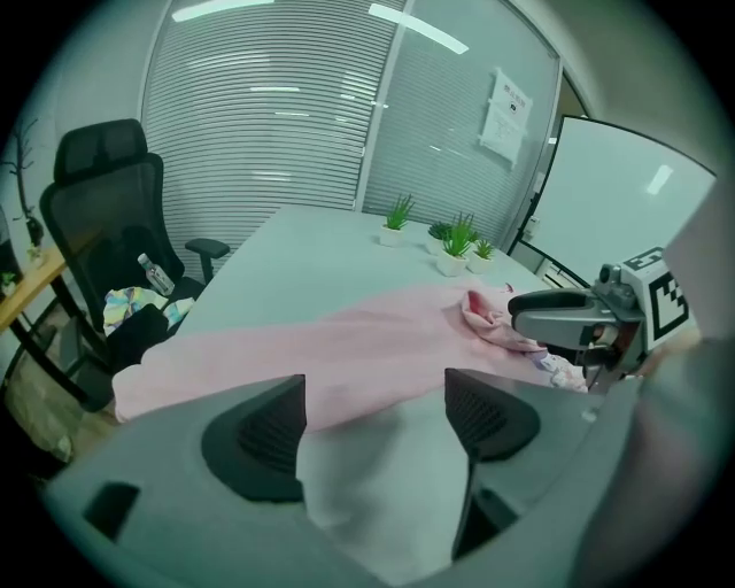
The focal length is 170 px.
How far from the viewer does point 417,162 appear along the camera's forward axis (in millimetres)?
674

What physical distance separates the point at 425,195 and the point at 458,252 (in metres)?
0.601

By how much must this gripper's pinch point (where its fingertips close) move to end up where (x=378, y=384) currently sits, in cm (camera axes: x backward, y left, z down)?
(-3.3, 0.3, 3.0)

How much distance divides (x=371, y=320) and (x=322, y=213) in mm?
527

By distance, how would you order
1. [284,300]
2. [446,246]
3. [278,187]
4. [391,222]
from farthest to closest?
[278,187]
[391,222]
[446,246]
[284,300]

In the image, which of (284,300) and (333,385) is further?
(284,300)

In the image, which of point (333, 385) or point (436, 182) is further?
point (436, 182)

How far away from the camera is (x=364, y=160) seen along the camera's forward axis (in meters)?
0.613

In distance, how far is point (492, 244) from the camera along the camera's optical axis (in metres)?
1.085

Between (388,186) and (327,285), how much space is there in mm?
684

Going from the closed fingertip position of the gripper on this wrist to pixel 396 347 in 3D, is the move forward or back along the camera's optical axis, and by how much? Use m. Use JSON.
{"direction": "forward", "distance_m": 0.071}

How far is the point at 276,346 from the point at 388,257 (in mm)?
280

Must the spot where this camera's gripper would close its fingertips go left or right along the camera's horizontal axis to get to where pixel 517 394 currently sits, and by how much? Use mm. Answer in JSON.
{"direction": "right", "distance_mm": 39}

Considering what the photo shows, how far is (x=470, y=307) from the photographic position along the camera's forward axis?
20.1cm

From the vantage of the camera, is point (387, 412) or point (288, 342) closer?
point (387, 412)

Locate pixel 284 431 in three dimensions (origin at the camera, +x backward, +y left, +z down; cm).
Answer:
(-6.0, 3.9, 6.3)

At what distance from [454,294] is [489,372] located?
144 millimetres

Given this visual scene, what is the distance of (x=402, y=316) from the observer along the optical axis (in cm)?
22.3

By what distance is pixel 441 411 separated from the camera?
5.11 inches

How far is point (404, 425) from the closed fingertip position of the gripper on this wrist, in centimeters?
5.8

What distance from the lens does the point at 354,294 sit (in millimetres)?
241

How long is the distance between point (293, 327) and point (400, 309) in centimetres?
13.7

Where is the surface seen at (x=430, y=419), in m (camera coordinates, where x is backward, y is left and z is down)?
(-0.123, -0.049, 0.109)

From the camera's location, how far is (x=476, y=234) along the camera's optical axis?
19.67 inches

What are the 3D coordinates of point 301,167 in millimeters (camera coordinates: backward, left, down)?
(-581, 286, -500)

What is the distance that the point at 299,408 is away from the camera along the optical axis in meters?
0.074

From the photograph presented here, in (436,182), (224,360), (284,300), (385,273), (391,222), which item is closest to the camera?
(224,360)
